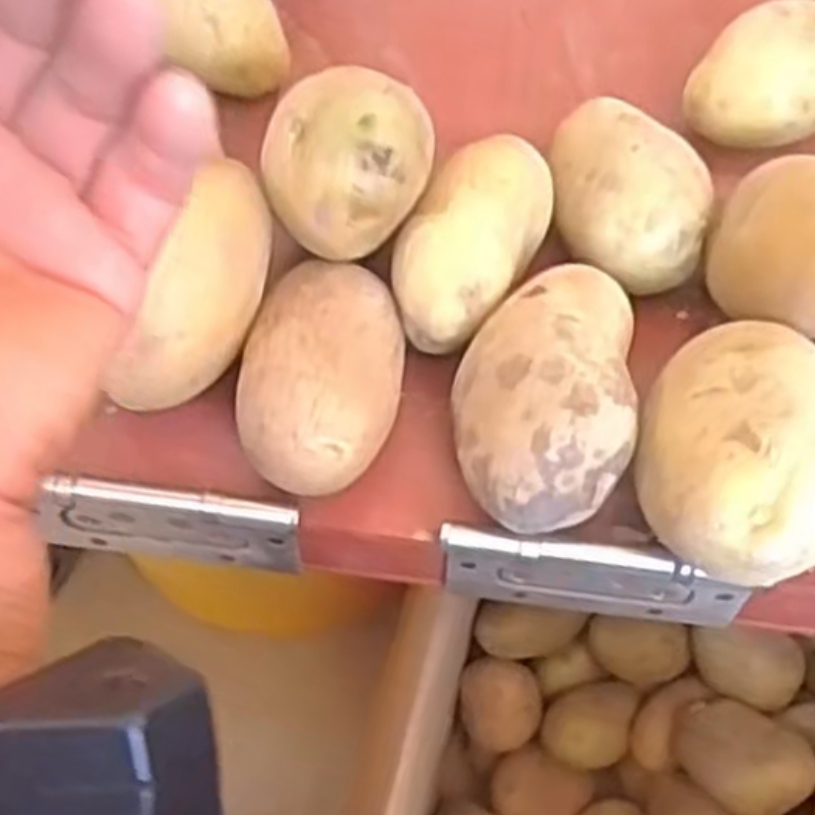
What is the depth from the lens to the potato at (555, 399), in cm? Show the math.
Edges: (544, 270), (544, 535)
True span parallel to the image plane ≈ 8.3 cm
Apparent span = 535 - 270 = 265 px
Focal length ≈ 1070 px
Distance = focal length × true span / apparent span = 1070 × 8.3 / 265 = 33.5 cm
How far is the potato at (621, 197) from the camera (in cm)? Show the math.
Edges: (630, 104), (630, 295)
True span parallel to the image plane ≈ 6.6 cm
Apparent span = 295 - 104 = 191 px
Distance = focal length × true span / apparent span = 1070 × 6.6 / 191 = 37.0 cm
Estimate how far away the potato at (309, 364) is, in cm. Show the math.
Edges: (316, 260), (316, 498)
True span parallel to the image plane ≈ 7.7 cm
Apparent span = 498 - 260 = 238 px
Distance = focal length × true span / apparent span = 1070 × 7.7 / 238 = 34.6 cm
